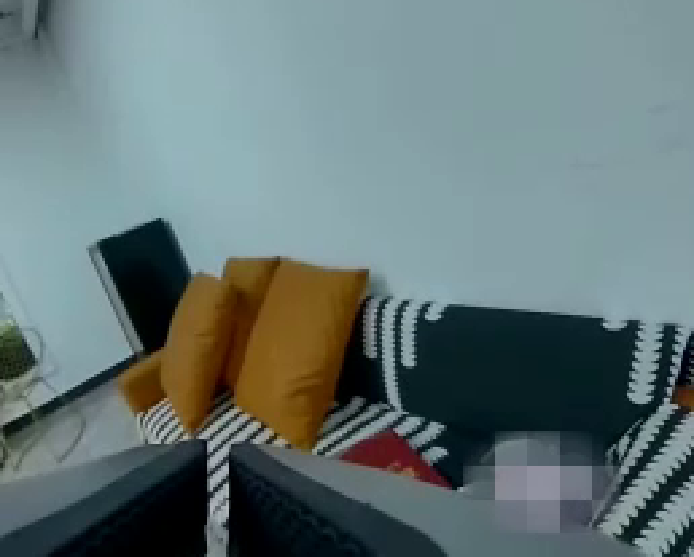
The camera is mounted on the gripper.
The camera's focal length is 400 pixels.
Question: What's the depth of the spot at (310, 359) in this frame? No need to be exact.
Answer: 109 centimetres

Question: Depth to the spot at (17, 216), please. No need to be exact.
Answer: 211 centimetres

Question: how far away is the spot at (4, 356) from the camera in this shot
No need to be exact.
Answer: 204 centimetres

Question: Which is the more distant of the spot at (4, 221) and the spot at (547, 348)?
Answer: the spot at (4, 221)

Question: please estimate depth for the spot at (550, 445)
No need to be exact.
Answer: 81 centimetres

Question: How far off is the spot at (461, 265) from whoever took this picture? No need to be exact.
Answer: 93 centimetres

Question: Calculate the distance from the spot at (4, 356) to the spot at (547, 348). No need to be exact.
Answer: 290 centimetres

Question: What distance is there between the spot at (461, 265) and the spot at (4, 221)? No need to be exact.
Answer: 274 centimetres

